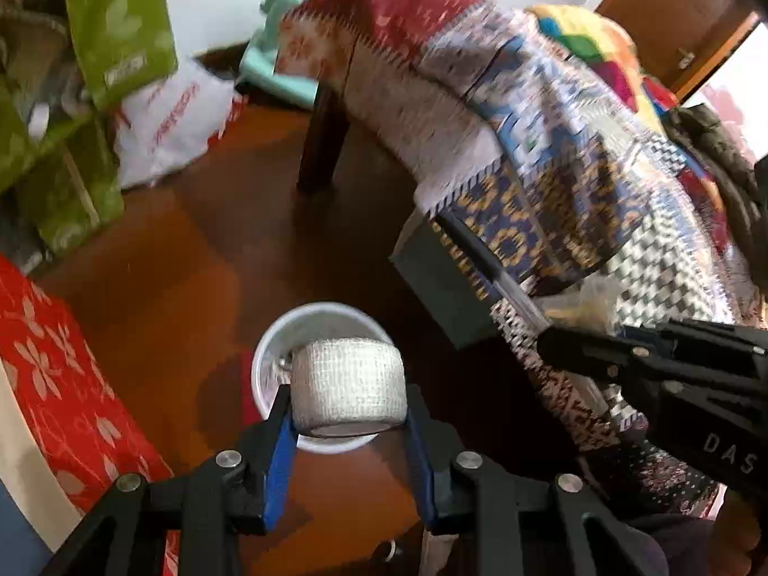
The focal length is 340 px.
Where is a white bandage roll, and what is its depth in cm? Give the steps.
Pixel: (345, 383)
Opposite edges: (291, 389), (404, 384)
Span in pixels = sqrt((404 - 291)^2 + (389 - 384)^2) = 113 px
True span: about 3.3 cm
Depth = focal length * true span / span in pixels = 340 * 3.3 / 113 = 9.9 cm
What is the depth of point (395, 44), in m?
0.292
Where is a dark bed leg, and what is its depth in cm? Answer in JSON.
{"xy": [329, 123], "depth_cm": 49.8}
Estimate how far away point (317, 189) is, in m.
0.694
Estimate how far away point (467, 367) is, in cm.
66.1
